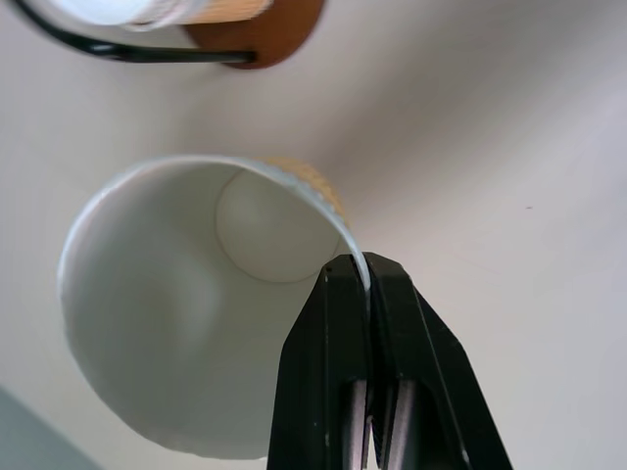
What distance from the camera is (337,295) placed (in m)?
0.072

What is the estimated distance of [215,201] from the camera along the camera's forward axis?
15.4 cm

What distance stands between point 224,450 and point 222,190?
0.314ft

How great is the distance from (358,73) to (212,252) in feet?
0.476

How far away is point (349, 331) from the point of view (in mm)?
65

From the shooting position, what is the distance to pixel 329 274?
0.077 metres

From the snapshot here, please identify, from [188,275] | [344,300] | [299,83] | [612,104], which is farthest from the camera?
[299,83]

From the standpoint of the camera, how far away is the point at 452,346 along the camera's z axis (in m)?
0.065

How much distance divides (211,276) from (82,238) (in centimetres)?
7.3

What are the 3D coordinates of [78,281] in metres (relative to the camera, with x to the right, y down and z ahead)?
(-0.051, 0.010, 0.083)

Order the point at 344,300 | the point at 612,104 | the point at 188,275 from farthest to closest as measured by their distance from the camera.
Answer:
1. the point at 612,104
2. the point at 188,275
3. the point at 344,300

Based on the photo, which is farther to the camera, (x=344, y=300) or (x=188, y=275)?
(x=188, y=275)

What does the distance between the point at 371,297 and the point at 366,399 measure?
0.020m

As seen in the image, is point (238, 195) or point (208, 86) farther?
point (208, 86)

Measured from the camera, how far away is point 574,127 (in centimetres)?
20.8

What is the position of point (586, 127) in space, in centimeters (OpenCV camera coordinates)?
(14.8, -5.9, 20.7)

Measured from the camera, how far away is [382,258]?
0.083m

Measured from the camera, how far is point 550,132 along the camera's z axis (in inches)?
8.38

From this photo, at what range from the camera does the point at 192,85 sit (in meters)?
0.262

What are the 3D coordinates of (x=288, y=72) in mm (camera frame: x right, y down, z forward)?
(-16, -104, 243)

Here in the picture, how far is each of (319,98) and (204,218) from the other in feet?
0.432

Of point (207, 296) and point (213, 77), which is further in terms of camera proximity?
point (213, 77)

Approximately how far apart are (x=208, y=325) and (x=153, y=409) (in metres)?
0.040
